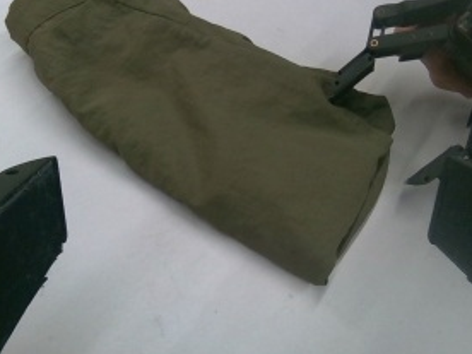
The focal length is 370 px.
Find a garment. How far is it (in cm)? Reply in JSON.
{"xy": [216, 117], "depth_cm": 25.5}
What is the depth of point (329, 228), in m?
0.217
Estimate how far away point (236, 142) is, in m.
0.245
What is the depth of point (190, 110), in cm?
25.9
